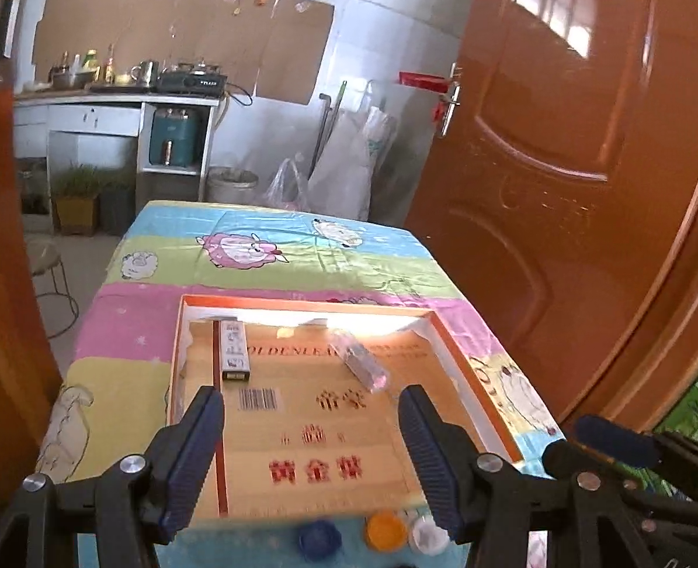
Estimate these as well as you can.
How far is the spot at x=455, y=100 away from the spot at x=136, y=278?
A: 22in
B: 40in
B
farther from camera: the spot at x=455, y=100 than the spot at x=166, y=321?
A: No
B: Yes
B
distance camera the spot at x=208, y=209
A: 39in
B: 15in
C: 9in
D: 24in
D
